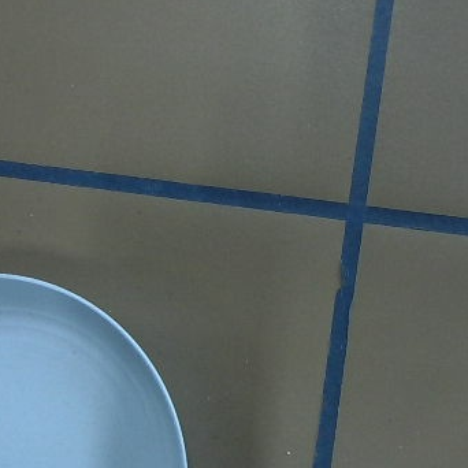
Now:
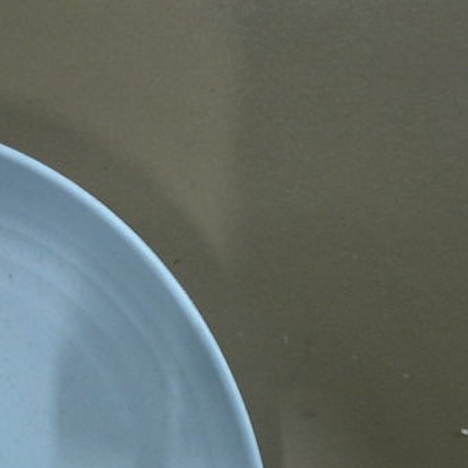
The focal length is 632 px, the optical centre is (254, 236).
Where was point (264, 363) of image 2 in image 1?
[196, 409]
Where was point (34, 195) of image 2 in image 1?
[92, 318]
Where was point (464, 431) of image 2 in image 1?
[288, 453]
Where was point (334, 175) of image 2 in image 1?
[240, 319]
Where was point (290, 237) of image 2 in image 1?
[216, 348]
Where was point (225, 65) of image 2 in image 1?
[192, 256]
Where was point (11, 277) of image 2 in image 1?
[74, 353]
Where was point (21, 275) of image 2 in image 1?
[79, 353]
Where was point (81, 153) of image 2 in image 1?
[114, 291]
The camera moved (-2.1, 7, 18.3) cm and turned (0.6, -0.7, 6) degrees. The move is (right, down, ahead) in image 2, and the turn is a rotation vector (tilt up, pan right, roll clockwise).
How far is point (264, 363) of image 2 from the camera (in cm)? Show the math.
Same point in image 1: (196, 409)
Lens distortion: small
With the camera's turn undone = (196, 409) rotated by (-0.6, 0.7, -6) degrees = (222, 421)
Parallax in y = 421 - 363 = 58 px
Pixels from centre = 421 - 236 = 185 px
Depth = (focal length × move down - pixels from centre × move ahead) / parallax = (632 × 7 - 185 × 18.3) / 58 = (4424 - 3385.5) / 58 = 1038.5 / 58 = 17.9 cm
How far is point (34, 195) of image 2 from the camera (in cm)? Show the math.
Same point in image 1: (92, 318)
Lens distortion: small
With the camera's turn undone = (92, 318) rotated by (-0.6, 0.7, -6) degrees = (110, 341)
Parallax in y = 341 - 195 = 146 px
Pixels from centre = 341 - 236 = 105 px
Depth = (focal length × move down - pixels from centre × move ahead) / parallax = (632 × 7 - 105 × 18.3) / 146 = (4424 - 1921.5) / 146 = 2502.5 / 146 = 17.1 cm
